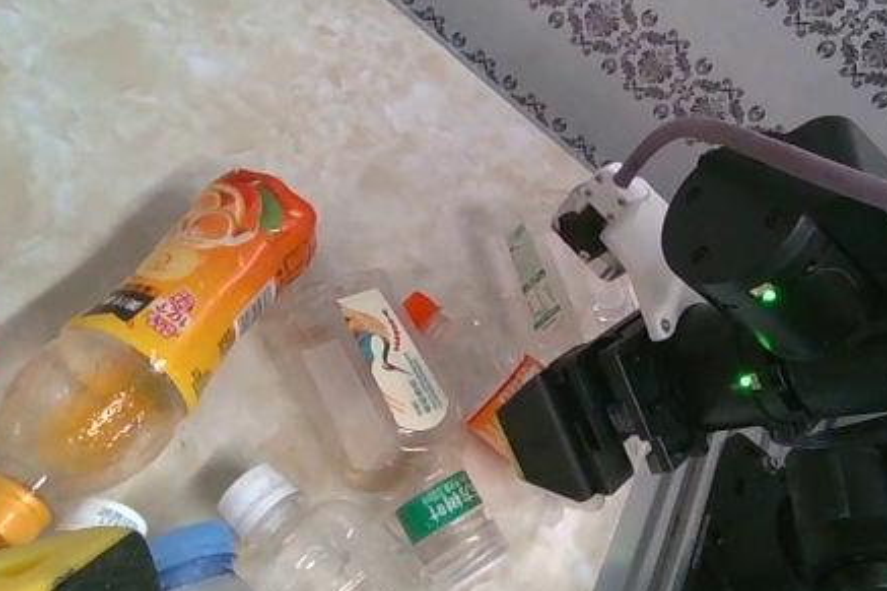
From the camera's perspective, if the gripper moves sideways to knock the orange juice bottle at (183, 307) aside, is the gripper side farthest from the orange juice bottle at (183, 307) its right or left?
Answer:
Right
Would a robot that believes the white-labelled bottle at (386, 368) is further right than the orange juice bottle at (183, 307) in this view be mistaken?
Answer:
No
